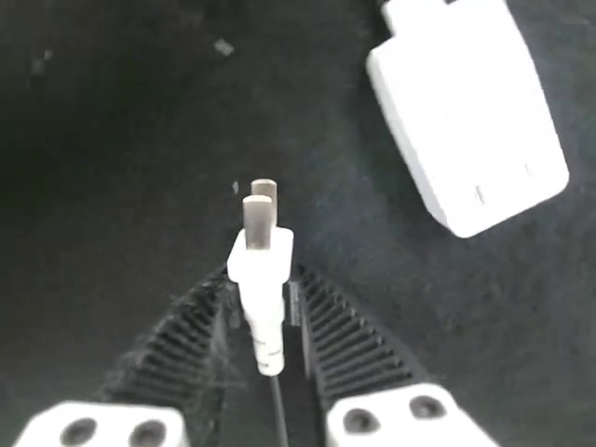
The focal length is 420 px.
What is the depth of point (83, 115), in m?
0.107
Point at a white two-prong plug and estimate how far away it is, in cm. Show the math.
Pixel: (259, 261)
Edge pixels: (228, 275), (287, 279)
Apparent size = sqrt((287 - 228)^2 + (279 - 275)^2) = 59 px
Physical size ≈ 1.5 cm
Depth = focal length * physical size / apparent size = 420 * 1.5 / 59 = 10.7 cm
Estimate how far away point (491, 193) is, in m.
0.096
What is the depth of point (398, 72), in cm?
9.1
